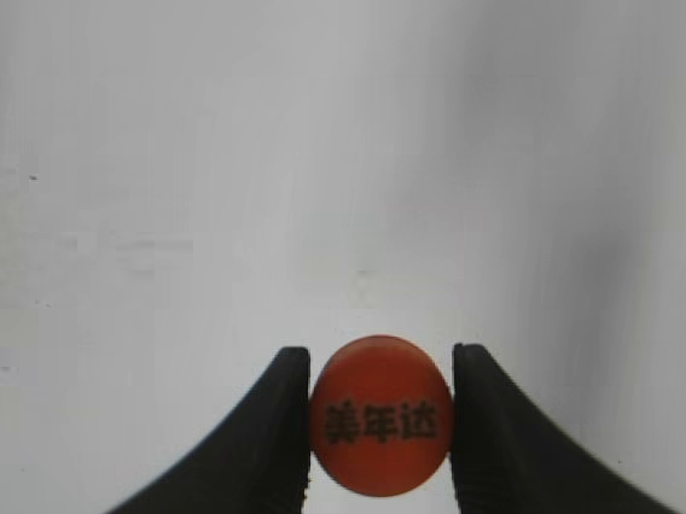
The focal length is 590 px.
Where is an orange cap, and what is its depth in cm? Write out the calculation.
Location: (382, 407)
Opposite edges: (381, 336), (381, 496)
Apparent size = 496 - 336 = 160 px
Actual size: about 3.0 cm
Depth = focal length * actual size / apparent size = 590 * 3.0 / 160 = 11.1 cm
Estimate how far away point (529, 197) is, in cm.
26.0
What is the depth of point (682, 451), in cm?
26.2
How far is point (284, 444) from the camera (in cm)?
9.0
